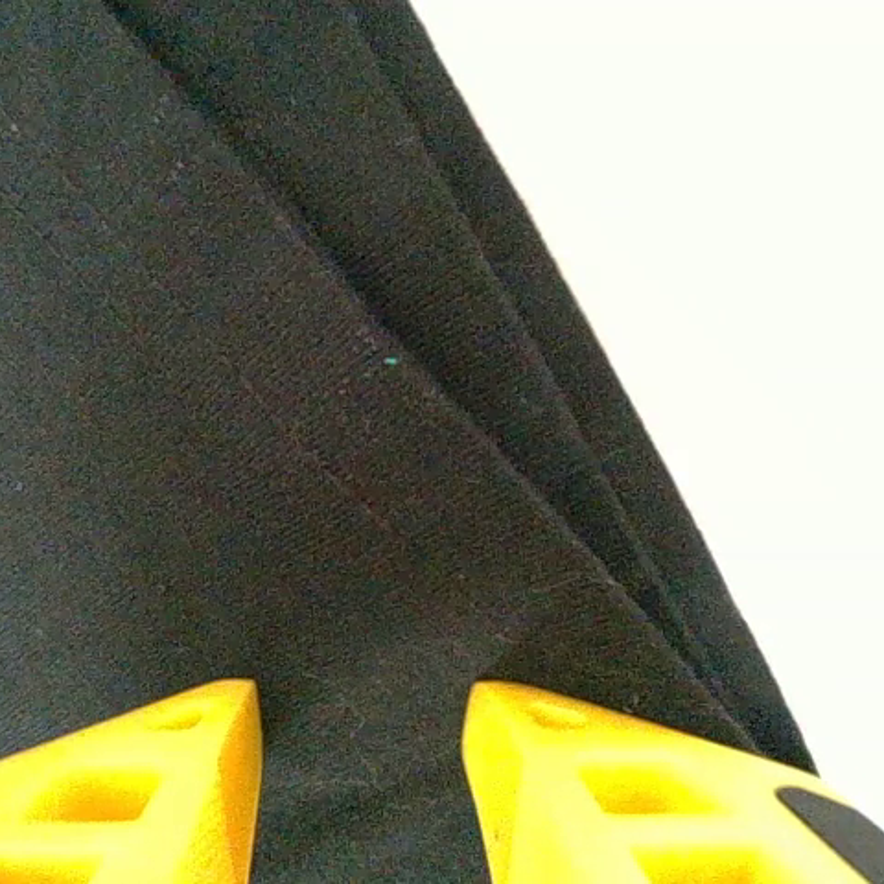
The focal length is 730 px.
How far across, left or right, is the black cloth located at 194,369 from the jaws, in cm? Centering the tool tip on the black cloth located at 194,369 calls for a sideways translation of 2.0 centimeters left.
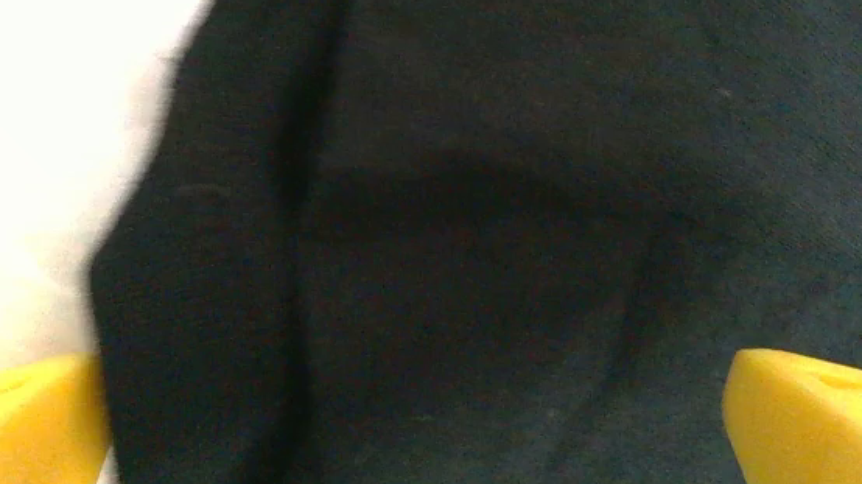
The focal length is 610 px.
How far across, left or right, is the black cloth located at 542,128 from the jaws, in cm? Centering the tool tip on the black cloth located at 542,128 calls for a sideways translation of 2.1 centimeters right.
